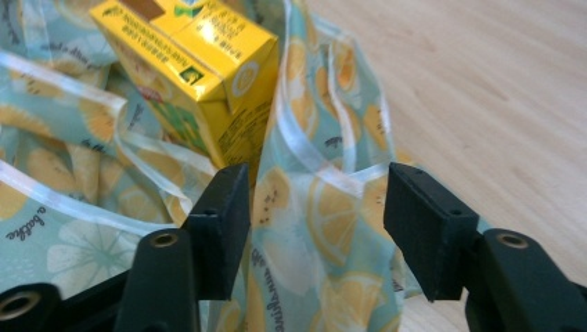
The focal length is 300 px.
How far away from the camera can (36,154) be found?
0.169 meters

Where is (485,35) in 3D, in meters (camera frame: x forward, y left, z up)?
(0.271, -0.175, 0.119)

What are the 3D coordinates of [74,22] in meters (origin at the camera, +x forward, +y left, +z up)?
(0.191, 0.140, 0.091)

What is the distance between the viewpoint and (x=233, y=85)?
106 mm

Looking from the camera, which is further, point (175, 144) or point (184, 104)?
point (175, 144)

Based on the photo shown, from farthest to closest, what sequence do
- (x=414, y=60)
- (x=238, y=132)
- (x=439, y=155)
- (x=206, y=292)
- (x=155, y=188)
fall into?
(x=414, y=60) > (x=439, y=155) > (x=155, y=188) > (x=238, y=132) > (x=206, y=292)

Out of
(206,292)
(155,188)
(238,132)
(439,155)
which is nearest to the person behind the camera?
(206,292)

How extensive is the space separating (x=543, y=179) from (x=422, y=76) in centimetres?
11.4

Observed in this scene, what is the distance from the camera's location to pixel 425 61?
25.4cm

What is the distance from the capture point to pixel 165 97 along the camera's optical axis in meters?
0.122

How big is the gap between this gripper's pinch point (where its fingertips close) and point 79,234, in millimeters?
105

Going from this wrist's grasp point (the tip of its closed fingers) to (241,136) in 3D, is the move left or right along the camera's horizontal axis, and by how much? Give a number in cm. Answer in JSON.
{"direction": "left", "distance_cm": 3.2}

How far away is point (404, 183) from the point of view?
0.087m

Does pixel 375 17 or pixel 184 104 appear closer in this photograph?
pixel 184 104

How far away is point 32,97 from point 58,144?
0.098 ft

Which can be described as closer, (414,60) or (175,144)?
(175,144)

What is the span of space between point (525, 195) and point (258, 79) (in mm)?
201

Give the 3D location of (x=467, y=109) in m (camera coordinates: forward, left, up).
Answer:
(0.234, -0.136, 0.044)

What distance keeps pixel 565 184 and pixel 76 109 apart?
31.8 cm

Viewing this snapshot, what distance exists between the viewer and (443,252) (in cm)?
7.0

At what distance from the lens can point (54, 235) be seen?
134 millimetres

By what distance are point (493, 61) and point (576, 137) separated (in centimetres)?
8.6

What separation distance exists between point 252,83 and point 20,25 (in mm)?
174

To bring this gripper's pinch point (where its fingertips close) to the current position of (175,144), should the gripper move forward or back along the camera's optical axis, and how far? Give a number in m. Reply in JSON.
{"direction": "forward", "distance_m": 0.077}

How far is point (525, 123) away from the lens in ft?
0.757

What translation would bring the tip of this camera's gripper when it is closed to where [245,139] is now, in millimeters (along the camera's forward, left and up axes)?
(29, 31, 19)

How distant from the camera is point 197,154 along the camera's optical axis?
6.34 inches
